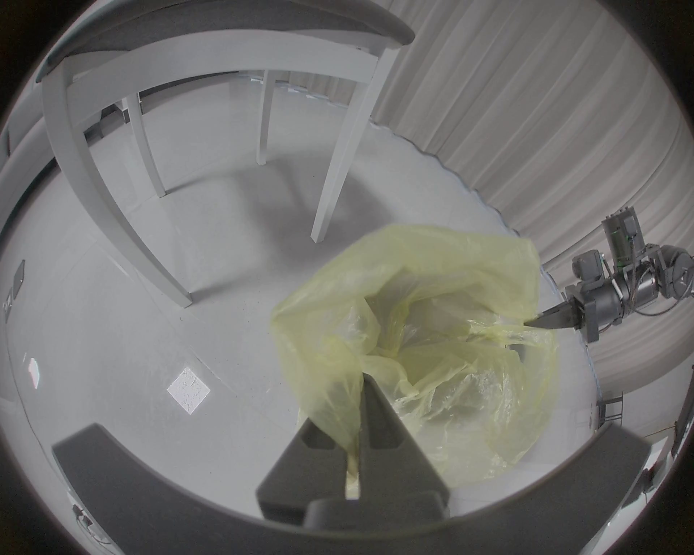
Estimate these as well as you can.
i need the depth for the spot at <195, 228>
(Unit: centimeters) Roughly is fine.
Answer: Somewhere near 37 cm.
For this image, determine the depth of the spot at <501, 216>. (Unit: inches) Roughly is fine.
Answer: Somewhere near 42 in.
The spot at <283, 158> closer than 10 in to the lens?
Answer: no
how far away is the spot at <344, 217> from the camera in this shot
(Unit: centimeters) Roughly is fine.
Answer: Roughly 54 cm from the viewpoint.
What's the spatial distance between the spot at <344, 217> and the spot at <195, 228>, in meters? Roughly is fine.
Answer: About 0.41 m apart.
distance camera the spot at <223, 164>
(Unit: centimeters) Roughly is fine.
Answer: 49 cm, roughly.
